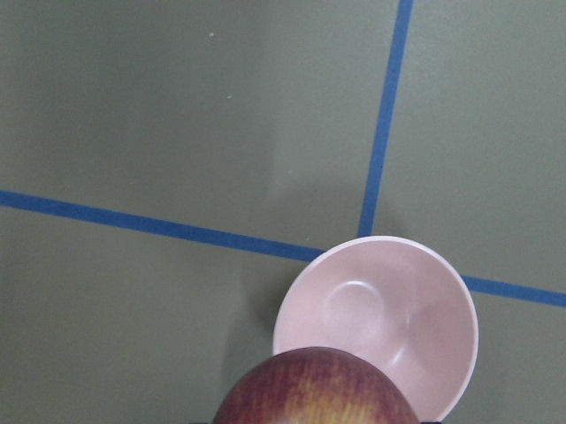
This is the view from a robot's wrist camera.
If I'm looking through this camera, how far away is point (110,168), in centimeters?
28.3 cm or so.
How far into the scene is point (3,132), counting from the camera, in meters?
Close to 0.275 m.
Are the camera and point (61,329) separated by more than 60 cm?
Nope.
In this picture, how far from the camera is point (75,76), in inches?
The depth is 11.0 in.
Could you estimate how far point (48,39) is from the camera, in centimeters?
That's 27.6 cm.
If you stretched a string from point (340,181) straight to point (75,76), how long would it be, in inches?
About 7.8 in, straight-line.
